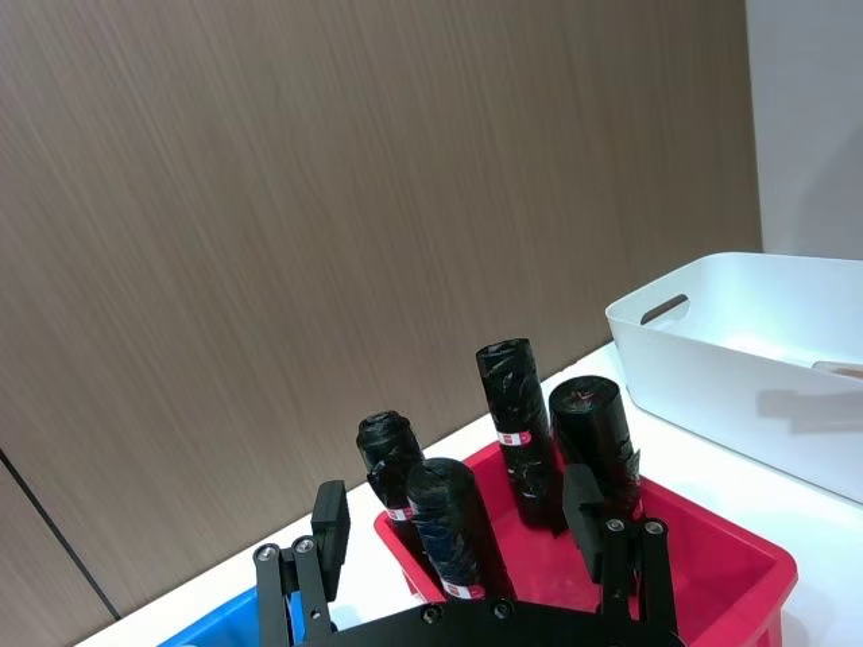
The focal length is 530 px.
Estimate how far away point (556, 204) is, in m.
0.662
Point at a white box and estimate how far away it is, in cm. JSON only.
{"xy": [765, 401], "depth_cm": 42.0}
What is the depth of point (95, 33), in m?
0.425
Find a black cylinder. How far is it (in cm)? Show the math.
Position in the image: (451, 518)
Edge pixels: (424, 545), (489, 521)
Size in the image = √((489 − 424)² + (545 − 521)²) = 69 px
True size ≈ 4.0 cm
Distance = focal length × true size ÷ size in the image = 530 × 4.0 ÷ 69 = 30.7 cm
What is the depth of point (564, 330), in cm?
70.7
